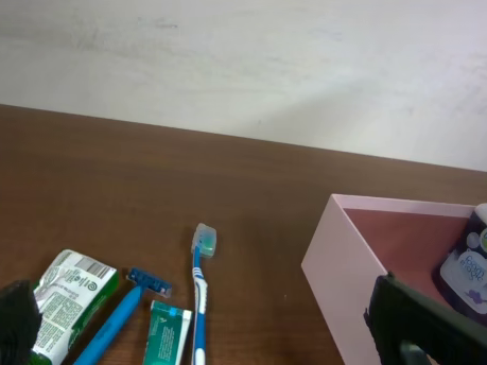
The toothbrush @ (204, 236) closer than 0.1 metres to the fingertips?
no
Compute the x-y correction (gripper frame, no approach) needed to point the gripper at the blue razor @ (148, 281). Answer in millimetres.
51 left, 143 down
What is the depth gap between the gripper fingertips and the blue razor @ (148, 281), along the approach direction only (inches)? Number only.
6.2
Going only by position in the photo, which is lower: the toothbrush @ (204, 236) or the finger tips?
the finger tips
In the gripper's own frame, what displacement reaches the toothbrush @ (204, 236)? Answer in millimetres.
3 left, 144 down, 224 forward
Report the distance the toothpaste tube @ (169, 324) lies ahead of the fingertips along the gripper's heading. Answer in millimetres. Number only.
118
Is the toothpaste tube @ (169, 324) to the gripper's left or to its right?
left
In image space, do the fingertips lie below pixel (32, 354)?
no
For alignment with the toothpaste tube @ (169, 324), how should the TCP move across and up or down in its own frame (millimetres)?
29 left, 149 down
